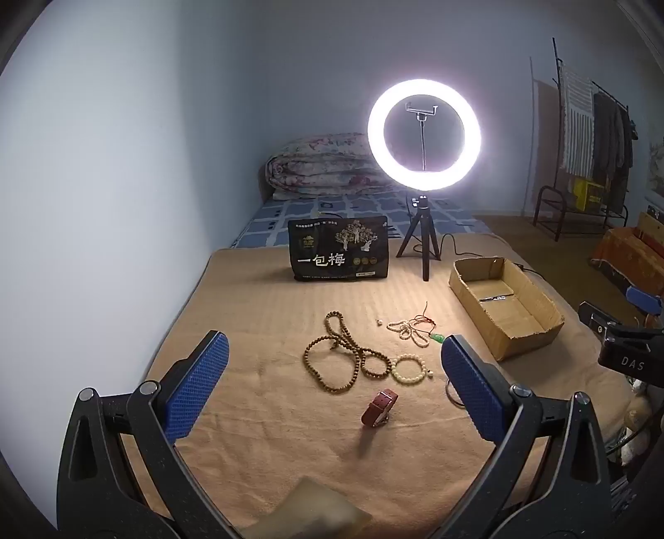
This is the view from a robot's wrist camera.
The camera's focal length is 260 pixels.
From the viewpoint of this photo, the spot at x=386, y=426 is twelve inches away.
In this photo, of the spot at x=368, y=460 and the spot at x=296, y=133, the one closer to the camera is the spot at x=368, y=460.
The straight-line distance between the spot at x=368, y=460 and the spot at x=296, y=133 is sixty-six inches.
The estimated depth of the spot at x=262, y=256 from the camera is thirty inches.
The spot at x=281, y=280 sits twenty-five inches from the camera.
